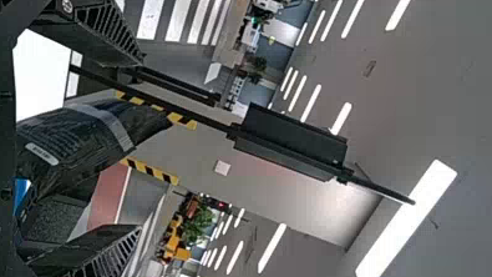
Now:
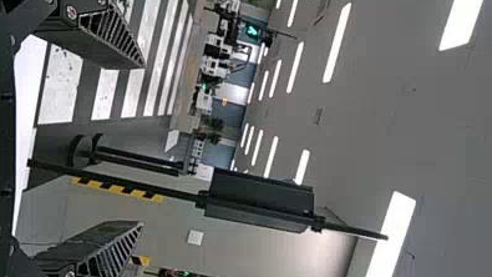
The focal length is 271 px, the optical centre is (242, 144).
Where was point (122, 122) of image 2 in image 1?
[166, 46]
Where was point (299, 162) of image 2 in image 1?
[338, 115]
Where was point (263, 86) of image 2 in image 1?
[316, 28]
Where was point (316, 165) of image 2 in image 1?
[356, 119]
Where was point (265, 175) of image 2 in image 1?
[301, 120]
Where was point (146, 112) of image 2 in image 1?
[190, 39]
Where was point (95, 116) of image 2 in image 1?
[140, 35]
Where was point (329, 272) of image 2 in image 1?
[345, 224]
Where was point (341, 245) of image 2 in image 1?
[364, 200]
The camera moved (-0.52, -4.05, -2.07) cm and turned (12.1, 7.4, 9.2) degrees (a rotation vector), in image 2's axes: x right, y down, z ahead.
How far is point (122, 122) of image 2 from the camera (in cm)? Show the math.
Match in image 1: (166, 46)
Lens distortion: small
Without the rotation = (166, 46) rotated by (-12.1, -7.4, -9.2) degrees = (121, 120)
Shift in y = 120 - 122 = -2 px, too small to triangulate
Estimated depth ≈ 306.4 cm
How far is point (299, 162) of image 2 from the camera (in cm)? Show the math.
Match in image 1: (338, 115)
Lens distortion: small
Without the rotation = (338, 115) rotated by (-12.1, -7.4, -9.2) degrees = (299, 161)
Shift in y = 161 - 162 = -1 px, too small to triangulate
Estimated depth ≈ 451.6 cm
